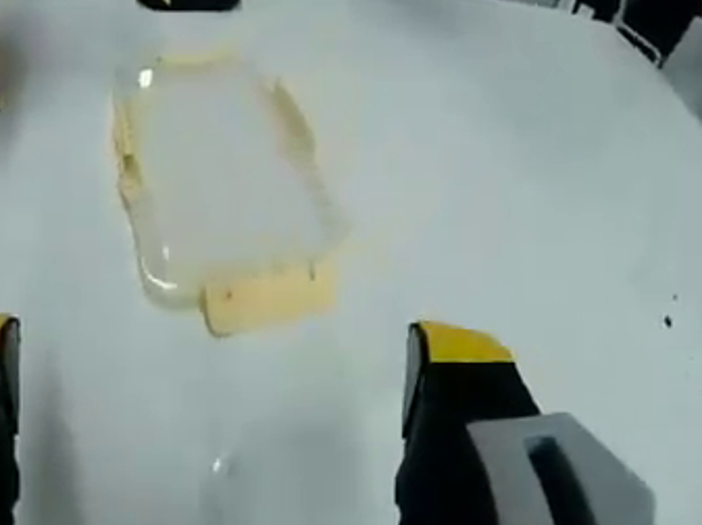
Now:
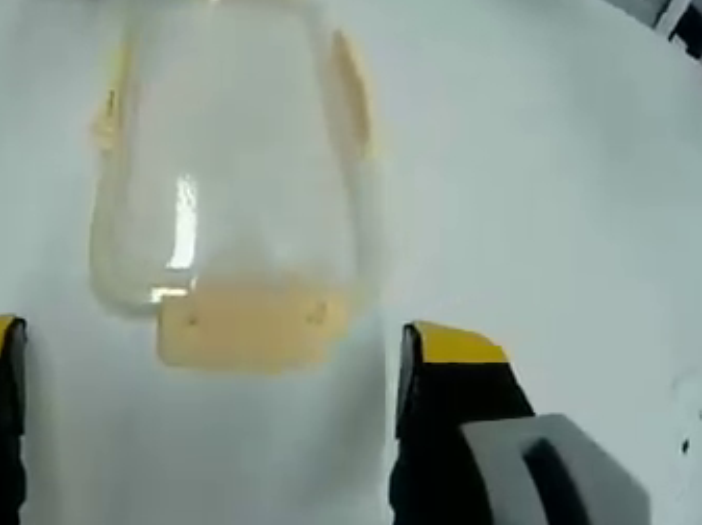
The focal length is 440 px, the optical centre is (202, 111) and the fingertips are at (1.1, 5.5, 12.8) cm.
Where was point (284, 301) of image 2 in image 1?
[286, 270]
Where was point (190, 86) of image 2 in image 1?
[175, 143]
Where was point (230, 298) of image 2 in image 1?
[250, 277]
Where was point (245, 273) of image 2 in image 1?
[252, 259]
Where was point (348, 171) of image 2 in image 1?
[306, 177]
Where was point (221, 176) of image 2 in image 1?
[216, 201]
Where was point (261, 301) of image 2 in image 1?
[271, 273]
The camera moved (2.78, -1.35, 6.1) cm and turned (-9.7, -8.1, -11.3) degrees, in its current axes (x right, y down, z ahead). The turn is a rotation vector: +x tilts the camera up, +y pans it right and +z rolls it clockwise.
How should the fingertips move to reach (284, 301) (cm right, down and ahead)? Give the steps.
Match in image 1: (286, 270)
Lens distortion: large, but it mostly cancels out here
Without the rotation = (286, 270) rotated by (9.7, 8.1, 11.3) degrees = (321, 213)
Disparity in y = 213 − 301 = -88 px
Pixels from centre = 213 − 111 = 102 px
Depth = (focal length × move down − pixels from centre × move ahead) ÷ disparity = (440 × (-1.35) − 102 × 6.1) ÷ (-88) = (-594 − 622.2) ÷ (-88) = -1216.2 ÷ (-88) = 13.8 cm
Right of the camera ≈ 2.8 cm
Down from the camera ≈ 6.5 cm
From the fingertips = (right, down, depth) − fingertips = (2.8, 6.5, 13.8) − (1.1, 5.5, 12.8) = (1.7, 1.0, 1.0) cm
Is that point where the fingertips would close? maybe
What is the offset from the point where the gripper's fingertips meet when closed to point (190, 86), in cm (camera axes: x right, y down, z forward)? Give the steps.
Match in image 1: (175, 143)
Lens distortion: small
Without the rotation = (175, 143) rotated by (9.7, 8.1, 11.3) degrees = (239, 69)
Disparity in x = 239 − 190 = 49 px
Pixels from centre = 239 − 202 = 37 px
Depth = (focal length × move right − pixels from centre × move ahead) ÷ disparity = (440 × 2.78 − 37 × 6.1) ÷ 49 = (1223.2 − 225.7) ÷ 49 = 997.5 ÷ 49 = 20.4 cm
Right of the camera = (x − centre x) × depth ÷ focal length = (190 − 202) × 20.4 ÷ 440 = -0.6 cm
Down from the camera = (y − centre y) × depth ÷ focal length = (86 − 111) × 20.4 ÷ 440 = -1.2 cm
From the fingertips = (right, down, depth) − fingertips = (-0.6, -1.2, 20.4) − (1.1, 5.5, 12.8) = (-1.7, -6.7, 7.6) cm
Is that point where the fingertips would close? no
